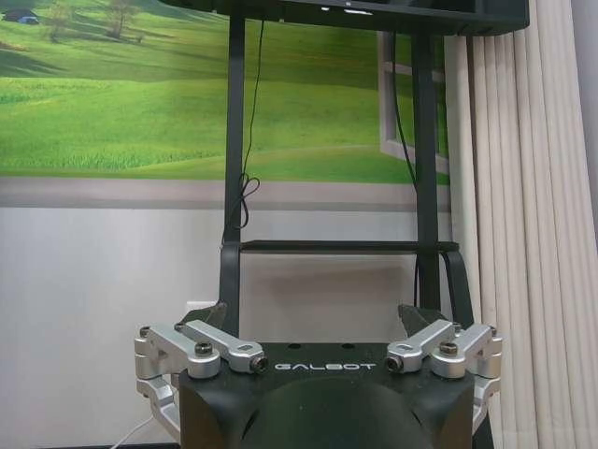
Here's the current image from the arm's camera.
- Can you estimate how far the spot at <306, 311> is from the spot at <479, 263> in cm?
- The spot at <479, 263> and the spot at <306, 311> are 48.0 centimetres apart.
- What's the distance to the spot at <573, 110> from the camera position in cm?
- Relative to the camera, the spot at <573, 110> sits at a depth of 100.2 centimetres.
- how far away is the spot at <277, 74> from the camera in this shot
(Unit: cm)
- The scene depth at the spot at <277, 74> is 107.7 centimetres.
- Judging from the image, how far is the spot at <249, 123> from the spot at <277, 74> in cm?
- In the real scene, the spot at <249, 123> and the spot at <277, 74> are separated by 17.0 centimetres, point to point.
- What's the depth to the spot at <306, 311> in cm?
- Relative to the camera, the spot at <306, 311> sits at a depth of 102.3 centimetres.
- What is the Euclidean distance between the spot at <573, 110> and the spot at <121, 95> in cm?
- As the crow flies, the spot at <573, 110> to the spot at <121, 95> is 126.1 centimetres.
- What's the camera depth reading for the spot at <121, 95> in cm?
- Seen from the camera, the spot at <121, 95> lies at a depth of 102.7 centimetres.
- So which is further, the spot at <221, 279> or the spot at <479, 263>?
- Between the spot at <221, 279> and the spot at <479, 263>, the greater distance from the camera belongs to the spot at <479, 263>.
